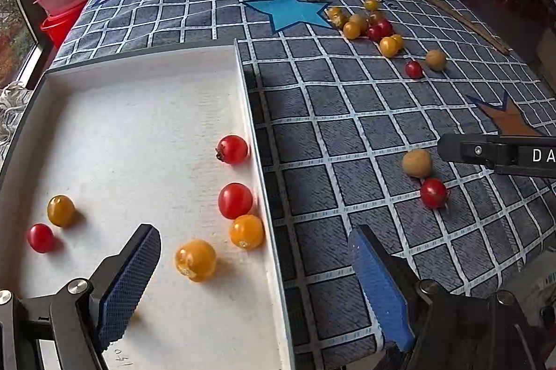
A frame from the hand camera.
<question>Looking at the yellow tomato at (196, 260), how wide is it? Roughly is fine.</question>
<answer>24 millimeters</answer>
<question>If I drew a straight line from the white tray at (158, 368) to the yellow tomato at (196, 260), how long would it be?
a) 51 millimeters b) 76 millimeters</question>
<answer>b</answer>
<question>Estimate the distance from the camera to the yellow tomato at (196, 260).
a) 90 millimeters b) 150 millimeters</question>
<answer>b</answer>
